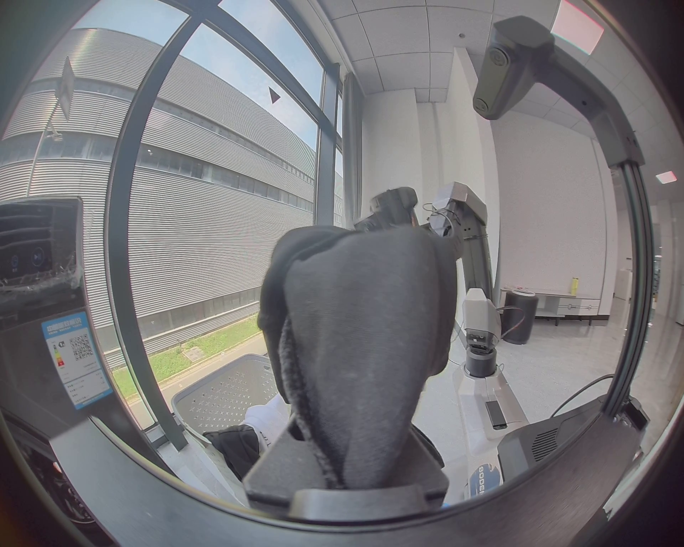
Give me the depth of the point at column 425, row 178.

approx. 195.5 centimeters

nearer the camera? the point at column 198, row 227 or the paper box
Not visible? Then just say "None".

None

